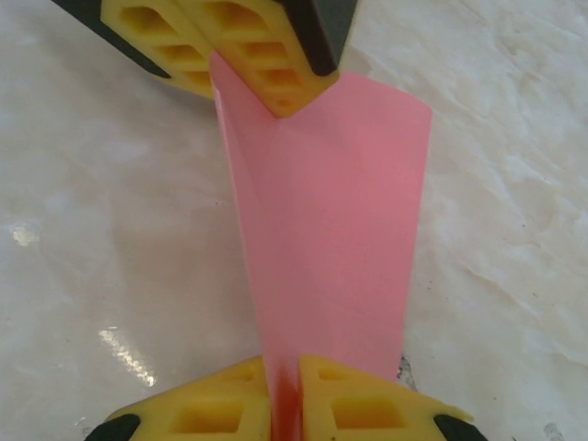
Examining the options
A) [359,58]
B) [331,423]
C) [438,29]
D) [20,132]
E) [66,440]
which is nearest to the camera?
[331,423]

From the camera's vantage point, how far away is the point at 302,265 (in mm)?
123

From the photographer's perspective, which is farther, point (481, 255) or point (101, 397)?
point (481, 255)

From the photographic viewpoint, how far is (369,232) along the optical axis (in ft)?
0.448

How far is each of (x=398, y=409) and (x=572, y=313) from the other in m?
0.120

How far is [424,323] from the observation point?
0.128 metres

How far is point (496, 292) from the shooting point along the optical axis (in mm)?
142

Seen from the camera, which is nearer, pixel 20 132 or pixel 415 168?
pixel 20 132

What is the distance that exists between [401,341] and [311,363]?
0.166 feet

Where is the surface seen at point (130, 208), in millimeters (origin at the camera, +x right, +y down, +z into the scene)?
(-49, -3, 117)

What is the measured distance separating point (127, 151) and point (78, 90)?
2.9 cm

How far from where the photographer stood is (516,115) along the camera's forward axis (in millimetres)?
192

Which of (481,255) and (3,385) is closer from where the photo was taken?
(3,385)

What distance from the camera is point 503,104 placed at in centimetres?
19.3

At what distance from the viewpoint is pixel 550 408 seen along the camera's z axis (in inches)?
5.04

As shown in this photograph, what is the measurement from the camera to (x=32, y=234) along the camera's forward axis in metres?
0.106

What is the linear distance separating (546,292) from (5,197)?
183 millimetres

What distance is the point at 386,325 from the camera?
0.408ft

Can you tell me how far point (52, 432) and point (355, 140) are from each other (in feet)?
0.421

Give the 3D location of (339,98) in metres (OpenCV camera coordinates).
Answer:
(0.018, -0.049, 0.159)

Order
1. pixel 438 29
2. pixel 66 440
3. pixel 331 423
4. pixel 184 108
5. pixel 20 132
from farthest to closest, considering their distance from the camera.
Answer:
pixel 438 29
pixel 184 108
pixel 20 132
pixel 66 440
pixel 331 423

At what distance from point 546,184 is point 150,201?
16.6 centimetres

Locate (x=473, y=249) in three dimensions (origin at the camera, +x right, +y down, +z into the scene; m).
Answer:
(0.067, 0.011, 0.148)
